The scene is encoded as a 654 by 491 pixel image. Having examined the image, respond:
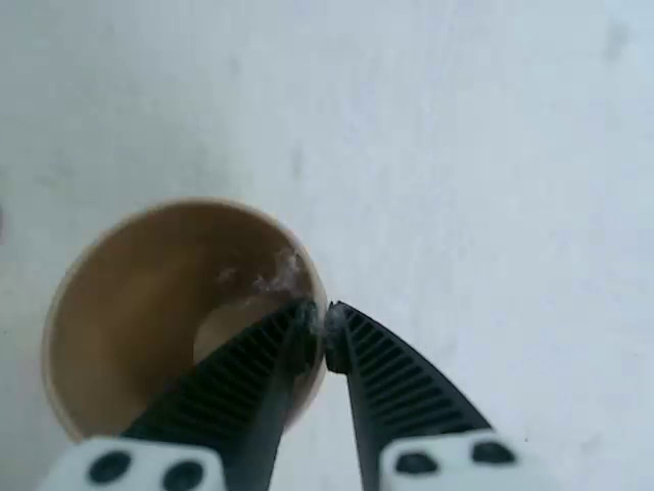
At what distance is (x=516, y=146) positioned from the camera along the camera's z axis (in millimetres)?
236

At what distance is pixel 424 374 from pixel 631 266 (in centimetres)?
20.6

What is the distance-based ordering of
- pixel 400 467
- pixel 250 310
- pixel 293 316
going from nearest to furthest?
pixel 400 467 → pixel 293 316 → pixel 250 310

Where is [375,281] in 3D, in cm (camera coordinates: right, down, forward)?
(2.9, 2.2, 24.4)

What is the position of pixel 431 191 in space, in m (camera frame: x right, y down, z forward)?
(0.057, -0.024, 0.238)

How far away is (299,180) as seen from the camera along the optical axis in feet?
0.769

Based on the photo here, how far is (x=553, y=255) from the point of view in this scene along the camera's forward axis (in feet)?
0.804

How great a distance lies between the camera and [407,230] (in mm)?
240

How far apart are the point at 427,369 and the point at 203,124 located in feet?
0.569

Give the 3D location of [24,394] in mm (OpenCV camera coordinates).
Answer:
(-155, 81, 242)

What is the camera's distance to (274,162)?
233mm

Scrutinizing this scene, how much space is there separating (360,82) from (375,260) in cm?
9.0

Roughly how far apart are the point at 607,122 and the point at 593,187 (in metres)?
0.033

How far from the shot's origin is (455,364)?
0.829 ft

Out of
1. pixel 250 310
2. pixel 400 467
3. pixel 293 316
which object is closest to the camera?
pixel 400 467

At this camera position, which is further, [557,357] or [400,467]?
[557,357]

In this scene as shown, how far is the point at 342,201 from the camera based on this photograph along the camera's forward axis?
0.237 metres

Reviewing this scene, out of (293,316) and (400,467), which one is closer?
(400,467)

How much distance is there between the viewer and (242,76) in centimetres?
22.6

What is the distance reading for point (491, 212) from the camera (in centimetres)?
24.0

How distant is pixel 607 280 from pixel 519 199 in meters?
0.066

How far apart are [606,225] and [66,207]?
276 millimetres

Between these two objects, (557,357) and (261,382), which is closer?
(261,382)
